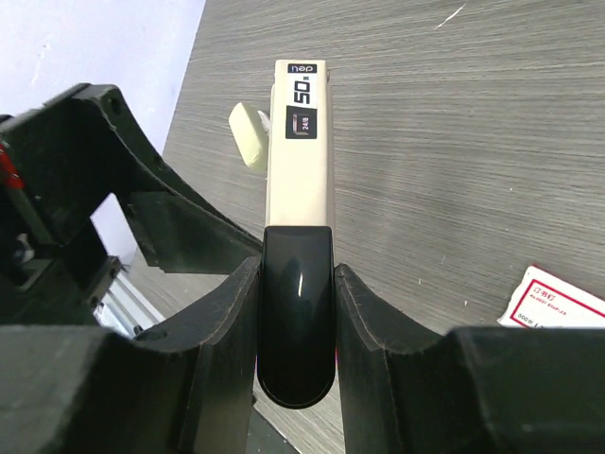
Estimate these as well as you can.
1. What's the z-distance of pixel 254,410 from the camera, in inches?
Roughly 14.0 in.
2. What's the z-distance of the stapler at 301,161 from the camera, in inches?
Approximately 5.8 in.
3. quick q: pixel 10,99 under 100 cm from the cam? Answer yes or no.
yes
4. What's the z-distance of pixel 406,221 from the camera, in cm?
I'd say 27.9 cm.
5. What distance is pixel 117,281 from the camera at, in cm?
Roughly 62.0 cm.
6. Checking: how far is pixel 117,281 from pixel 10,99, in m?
roughly 0.302 m
